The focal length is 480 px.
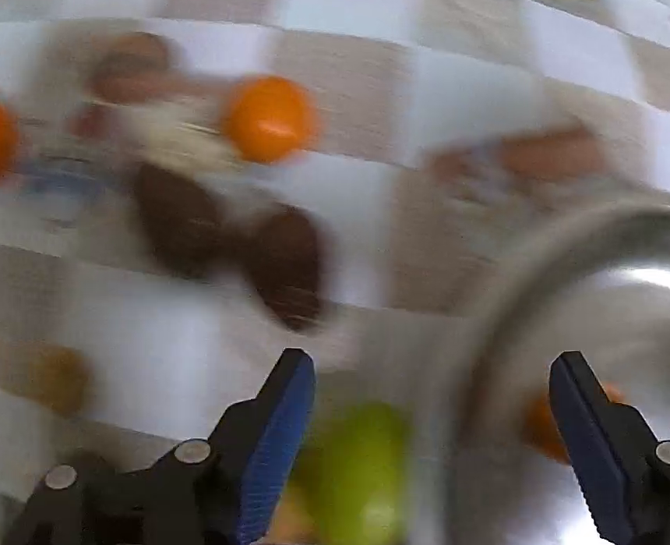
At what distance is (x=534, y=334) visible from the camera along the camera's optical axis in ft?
0.587

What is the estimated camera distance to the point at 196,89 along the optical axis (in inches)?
7.71

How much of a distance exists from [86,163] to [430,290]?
15.8cm

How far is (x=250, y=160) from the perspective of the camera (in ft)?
0.588

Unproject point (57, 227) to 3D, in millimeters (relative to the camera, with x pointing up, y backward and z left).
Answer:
(16, -181, 121)

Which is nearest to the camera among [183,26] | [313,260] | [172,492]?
[172,492]

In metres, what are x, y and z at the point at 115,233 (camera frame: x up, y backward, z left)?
(0.014, -0.182, 0.091)

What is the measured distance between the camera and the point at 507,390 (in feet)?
0.573

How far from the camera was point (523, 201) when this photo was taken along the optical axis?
0.191 m

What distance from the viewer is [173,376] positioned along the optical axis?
6.74 inches

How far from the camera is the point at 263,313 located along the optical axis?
17.9 cm

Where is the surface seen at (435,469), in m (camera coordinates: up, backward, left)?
(-0.062, -0.138, -0.029)

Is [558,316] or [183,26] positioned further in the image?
[183,26]

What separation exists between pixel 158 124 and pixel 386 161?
101mm

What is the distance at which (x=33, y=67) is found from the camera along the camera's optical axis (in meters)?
0.195

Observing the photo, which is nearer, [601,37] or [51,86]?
[51,86]

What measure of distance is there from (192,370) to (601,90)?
229 mm

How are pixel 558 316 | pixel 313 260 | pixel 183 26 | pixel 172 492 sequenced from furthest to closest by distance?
1. pixel 183 26
2. pixel 558 316
3. pixel 313 260
4. pixel 172 492

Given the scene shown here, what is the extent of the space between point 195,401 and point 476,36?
0.675 feet

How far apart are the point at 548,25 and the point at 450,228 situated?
0.443 feet

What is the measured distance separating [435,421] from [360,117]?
0.126 m

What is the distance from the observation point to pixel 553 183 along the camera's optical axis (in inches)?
7.58
